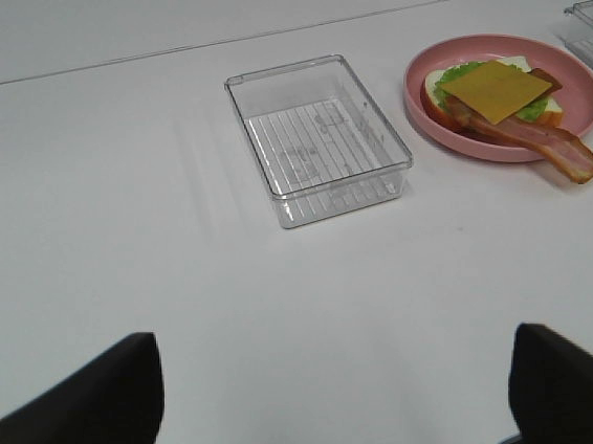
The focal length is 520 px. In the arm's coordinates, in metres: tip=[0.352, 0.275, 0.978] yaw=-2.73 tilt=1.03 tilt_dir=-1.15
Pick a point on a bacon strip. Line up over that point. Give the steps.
Bacon strip: at (555, 143)
Where the gripper would land: below the image
Gap right in the image ~ 0.214 m
Gap up in the image ~ 0.319 m
Image right, in the arm's axes = (cos(yaw), sin(yaw)) = (cos(-2.73), sin(-2.73)) = (-0.916, -0.400)
Image up, in the arm's axes = (-sin(yaw), cos(yaw)) = (0.400, -0.916)
Move = gap right * image right + gap up * image up = 0.214 * (-0.916, -0.400) + 0.319 * (0.400, -0.916) = (-0.068, -0.378) m
Target = tip + move = (0.352, 0.275) + (-0.068, -0.378) = (0.284, -0.103) m
Distance to move = sqrt((-0.068)**2 + (-0.378)**2) = 0.384 m
Lined up before moving (within 0.02 m)? 0.384 >= 0.02, so no
